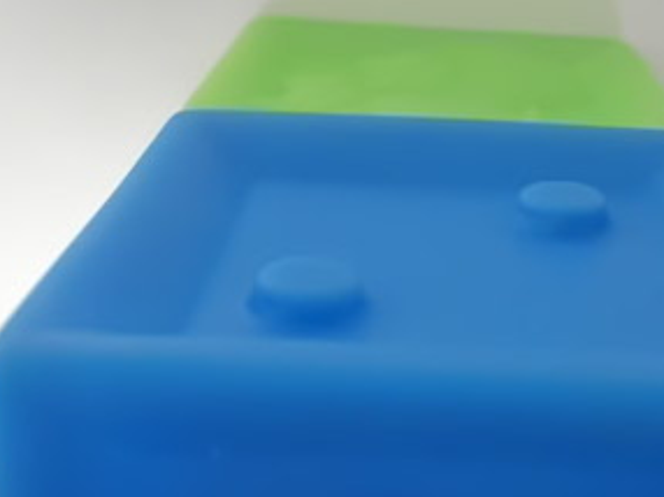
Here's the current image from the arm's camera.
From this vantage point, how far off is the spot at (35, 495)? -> 7.4 centimeters.
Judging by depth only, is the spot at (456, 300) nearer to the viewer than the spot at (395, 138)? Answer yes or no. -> Yes.
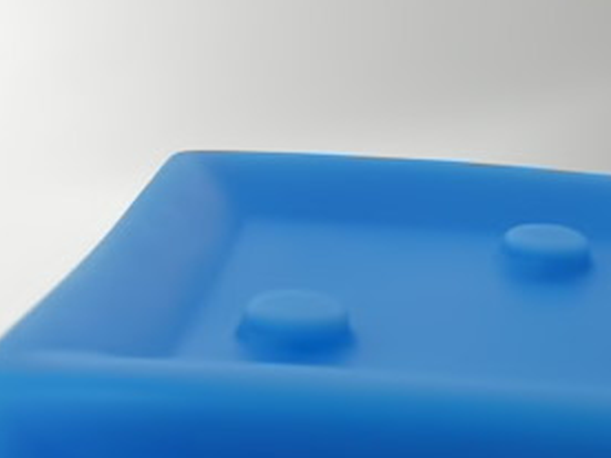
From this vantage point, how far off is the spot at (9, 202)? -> 22.6 centimeters.
